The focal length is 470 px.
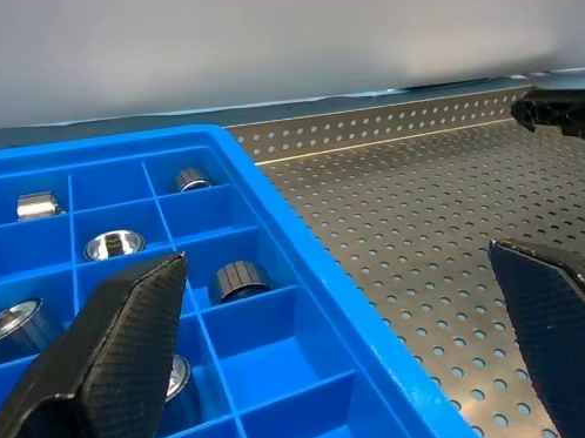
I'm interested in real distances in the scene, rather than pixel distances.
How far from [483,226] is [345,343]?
22.6 centimetres

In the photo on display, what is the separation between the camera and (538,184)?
0.443 meters

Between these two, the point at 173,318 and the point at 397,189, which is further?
the point at 397,189

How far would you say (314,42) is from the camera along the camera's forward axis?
53.5cm

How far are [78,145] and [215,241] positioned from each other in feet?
0.451

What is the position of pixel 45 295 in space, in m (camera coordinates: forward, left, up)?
(0.239, 0.127, -0.039)

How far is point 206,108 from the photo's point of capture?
529mm

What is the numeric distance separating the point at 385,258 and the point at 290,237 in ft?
0.371

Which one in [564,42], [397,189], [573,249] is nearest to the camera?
[573,249]

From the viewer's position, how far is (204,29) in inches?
18.84

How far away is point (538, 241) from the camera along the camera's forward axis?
0.363 m

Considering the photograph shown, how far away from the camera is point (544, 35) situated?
651mm

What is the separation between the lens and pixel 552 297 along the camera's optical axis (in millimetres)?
80

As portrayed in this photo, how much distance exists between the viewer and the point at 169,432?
19.8 cm

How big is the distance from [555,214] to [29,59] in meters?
0.505

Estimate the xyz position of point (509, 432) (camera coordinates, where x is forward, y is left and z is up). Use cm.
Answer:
(22.2, -10.3, -10.2)

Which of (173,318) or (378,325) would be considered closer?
(173,318)

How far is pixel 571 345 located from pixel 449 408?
0.098 m

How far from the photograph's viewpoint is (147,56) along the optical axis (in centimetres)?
47.2

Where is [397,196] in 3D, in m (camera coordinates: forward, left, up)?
(0.409, -0.093, 0.020)

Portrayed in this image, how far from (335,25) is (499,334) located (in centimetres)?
39.8

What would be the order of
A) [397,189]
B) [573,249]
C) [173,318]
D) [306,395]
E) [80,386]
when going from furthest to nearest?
[397,189] > [573,249] > [306,395] > [173,318] > [80,386]
